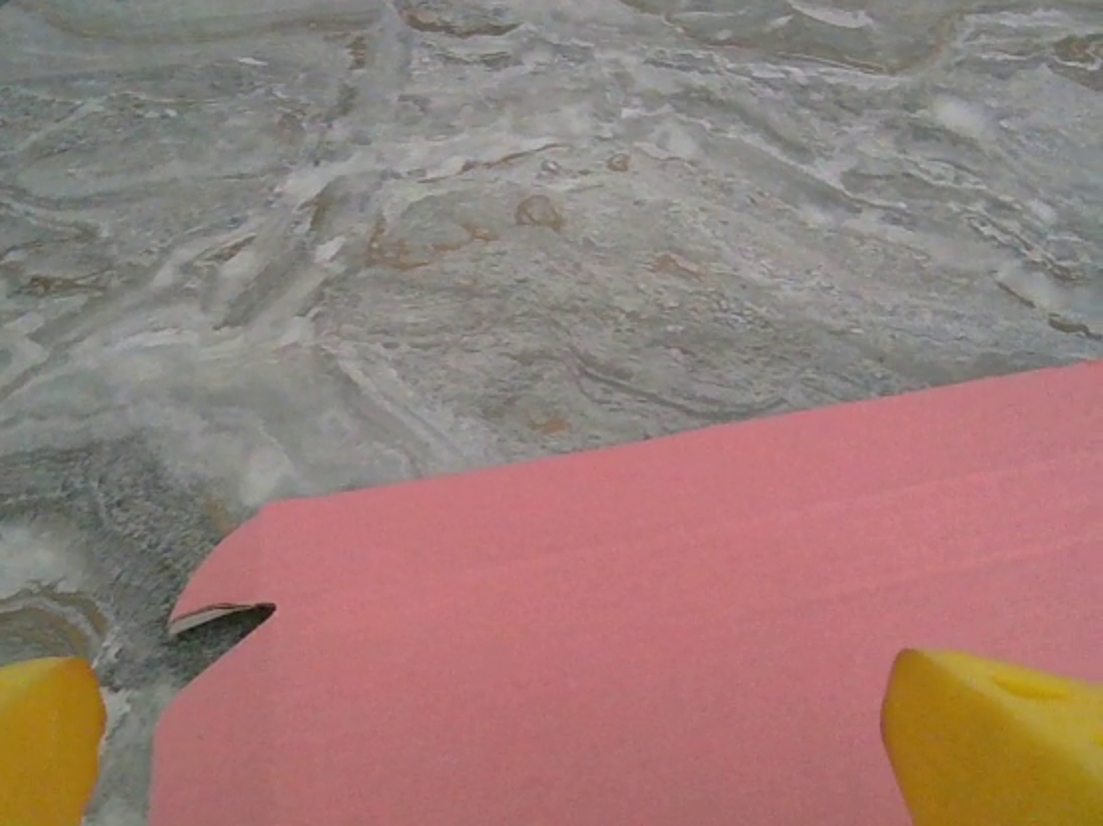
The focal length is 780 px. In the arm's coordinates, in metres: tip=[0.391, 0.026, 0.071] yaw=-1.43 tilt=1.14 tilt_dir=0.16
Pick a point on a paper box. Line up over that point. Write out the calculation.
Paper box: at (685, 663)
Going straight down, the gripper lands at: (496, 806)
Offset right in the picture: about 0.036 m
Offset up in the picture: about 0.024 m
Picture right, in the arm's axes = (cos(yaw), sin(yaw)) = (cos(-1.43), sin(-1.43)) = (0.140, -0.990)
Picture up, in the arm's axes = (-sin(yaw), cos(yaw)) = (0.990, 0.140)
Move = offset right * picture right + offset up * picture up = 0.036 * (0.140, -0.990) + 0.024 * (0.990, 0.140) = (0.029, -0.032) m
Goal = tip + move = (0.391, 0.026) + (0.029, -0.032) = (0.420, -0.006) m
Length of the move = sqrt(0.029^2 + (-0.032)^2) = 0.043 m
Lined up before the move (within 0.02 m)? 0.043 >= 0.02, so no
